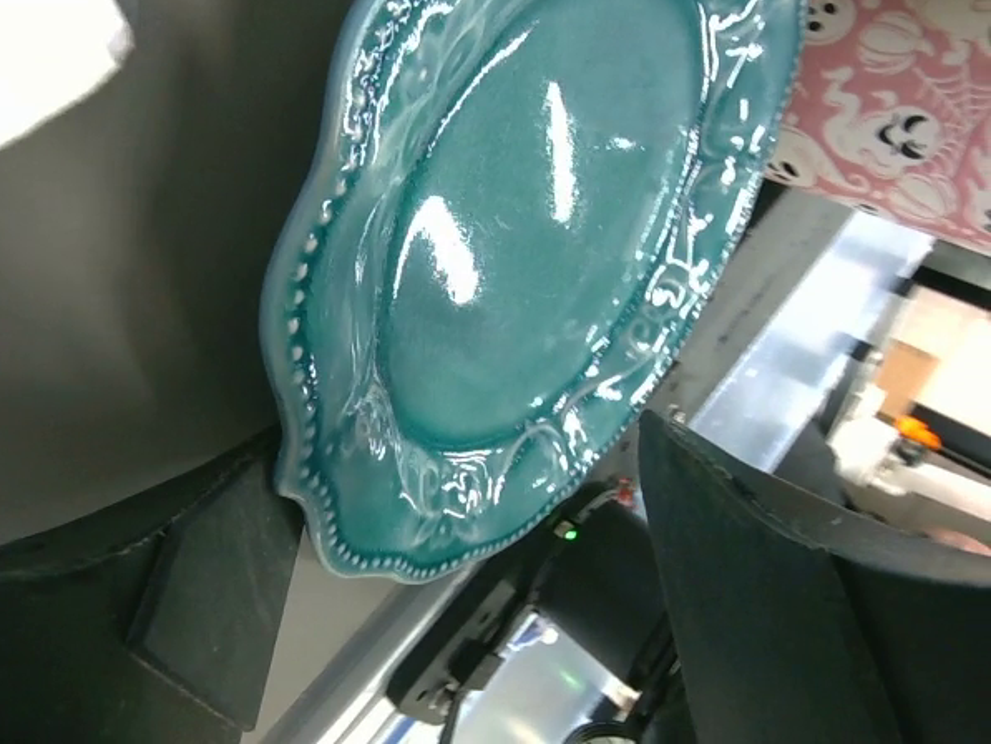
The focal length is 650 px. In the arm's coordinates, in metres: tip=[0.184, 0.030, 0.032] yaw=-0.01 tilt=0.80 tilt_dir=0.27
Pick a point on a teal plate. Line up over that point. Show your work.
Teal plate: at (517, 221)
Going straight down, the gripper lands at: (413, 386)
Error right in the image: about 0.039 m
Error up in the image: about 0.030 m
Image right, in the arm's axes = (cos(yaw), sin(yaw)) = (cos(-0.01), sin(-0.01)) = (1.000, -0.010)
Image up, in the arm's axes = (-sin(yaw), cos(yaw)) = (0.010, 1.000)
Move = error right * image right + error up * image up = 0.039 * (1.000, -0.010) + 0.030 * (0.010, 1.000) = (0.039, 0.030) m
Goal = tip + move = (0.184, 0.030) + (0.039, 0.030) = (0.223, 0.060) m
Distance to move = sqrt(0.039^2 + 0.030^2) = 0.049 m
Already lined up (within 0.02 m)? 0.049 >= 0.02, so no
